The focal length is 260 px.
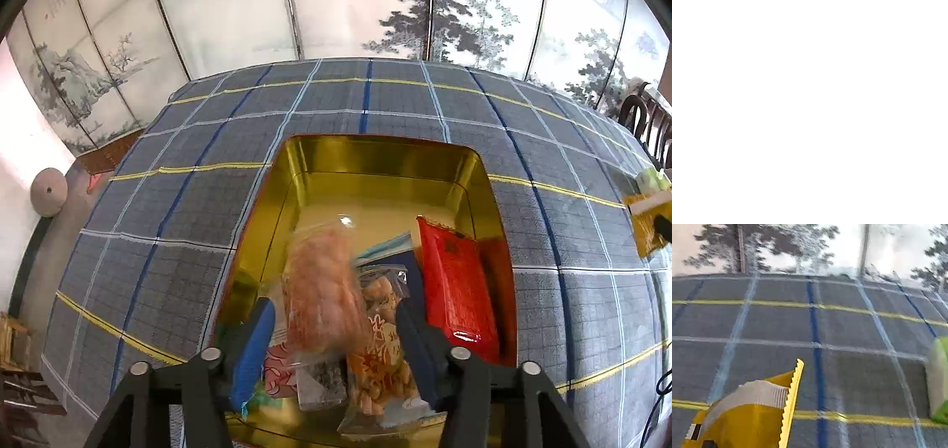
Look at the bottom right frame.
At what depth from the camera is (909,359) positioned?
12.66 inches

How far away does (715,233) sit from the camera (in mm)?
852

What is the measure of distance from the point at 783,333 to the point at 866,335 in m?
0.116

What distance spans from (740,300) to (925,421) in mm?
323

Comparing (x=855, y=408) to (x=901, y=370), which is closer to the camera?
(x=855, y=408)

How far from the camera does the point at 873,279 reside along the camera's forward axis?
108.3 centimetres

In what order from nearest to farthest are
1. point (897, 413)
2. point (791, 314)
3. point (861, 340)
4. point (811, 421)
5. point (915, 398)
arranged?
point (811, 421)
point (897, 413)
point (915, 398)
point (861, 340)
point (791, 314)

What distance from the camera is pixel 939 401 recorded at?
9.15 inches

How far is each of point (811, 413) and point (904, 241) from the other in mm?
978

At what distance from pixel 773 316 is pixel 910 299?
297mm

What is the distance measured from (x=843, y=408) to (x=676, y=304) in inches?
12.43

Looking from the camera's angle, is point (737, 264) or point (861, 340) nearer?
point (861, 340)

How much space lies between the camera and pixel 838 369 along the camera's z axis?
0.939ft

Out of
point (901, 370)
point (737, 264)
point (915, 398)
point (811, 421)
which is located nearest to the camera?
point (811, 421)

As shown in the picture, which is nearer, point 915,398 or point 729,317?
point 915,398

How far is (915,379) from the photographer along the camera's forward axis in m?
0.290

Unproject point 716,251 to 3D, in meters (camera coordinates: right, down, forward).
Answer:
(-0.334, -0.334, 0.895)

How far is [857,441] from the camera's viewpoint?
20.8 centimetres

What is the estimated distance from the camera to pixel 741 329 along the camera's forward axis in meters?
0.332

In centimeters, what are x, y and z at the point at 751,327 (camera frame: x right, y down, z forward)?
(-7.8, -1.2, 33.7)

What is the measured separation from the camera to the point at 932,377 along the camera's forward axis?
0.265m

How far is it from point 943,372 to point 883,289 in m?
0.302

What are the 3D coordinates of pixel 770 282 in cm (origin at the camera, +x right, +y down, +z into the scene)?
(-7.0, -10.3, 47.5)
